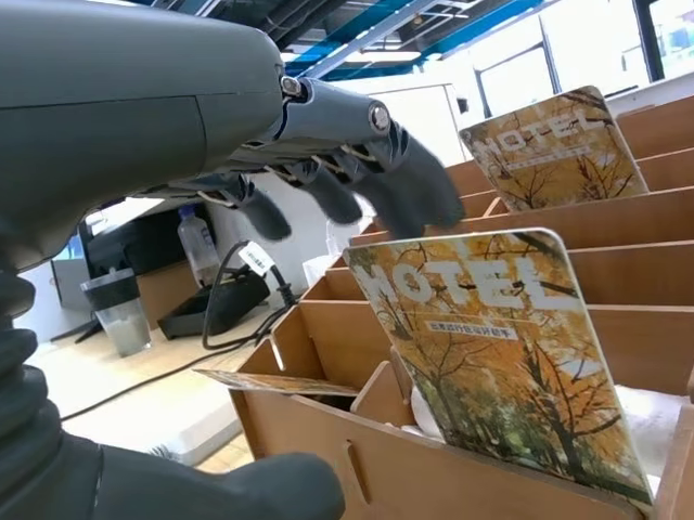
quick q: the surface at (663, 122) farther from cam than the surface at (45, 330)? no
